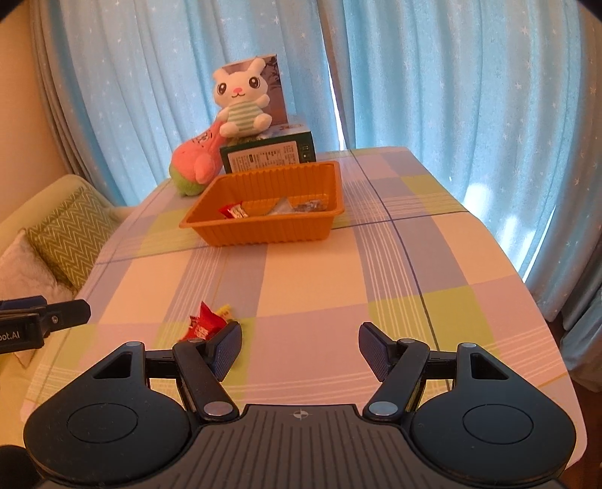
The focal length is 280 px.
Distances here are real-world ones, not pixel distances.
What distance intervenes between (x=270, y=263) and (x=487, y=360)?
1.252 feet

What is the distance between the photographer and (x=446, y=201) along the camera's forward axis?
49.4 centimetres

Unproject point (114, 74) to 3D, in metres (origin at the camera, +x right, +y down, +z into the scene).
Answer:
(-0.810, -0.816, 0.832)

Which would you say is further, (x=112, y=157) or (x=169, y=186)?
(x=112, y=157)

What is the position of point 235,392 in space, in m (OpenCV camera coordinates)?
(-0.070, 0.145, 0.280)

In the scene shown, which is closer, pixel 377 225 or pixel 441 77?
pixel 377 225

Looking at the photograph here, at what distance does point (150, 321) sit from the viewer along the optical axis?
37.7 cm

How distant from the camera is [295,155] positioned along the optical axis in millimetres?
572

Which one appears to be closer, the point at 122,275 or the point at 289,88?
the point at 122,275

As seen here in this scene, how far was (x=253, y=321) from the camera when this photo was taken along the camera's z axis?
356 millimetres

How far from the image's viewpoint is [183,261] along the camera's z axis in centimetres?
47.9

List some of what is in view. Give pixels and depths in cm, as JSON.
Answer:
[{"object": "red packets", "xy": [205, 324], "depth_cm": 31.7}]

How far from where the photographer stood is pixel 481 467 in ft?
0.109

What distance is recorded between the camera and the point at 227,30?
0.651 metres

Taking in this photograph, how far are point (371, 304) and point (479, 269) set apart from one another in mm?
178

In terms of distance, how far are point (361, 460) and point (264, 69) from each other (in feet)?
2.299

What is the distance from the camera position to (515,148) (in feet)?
2.121

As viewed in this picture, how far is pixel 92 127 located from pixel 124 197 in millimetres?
440
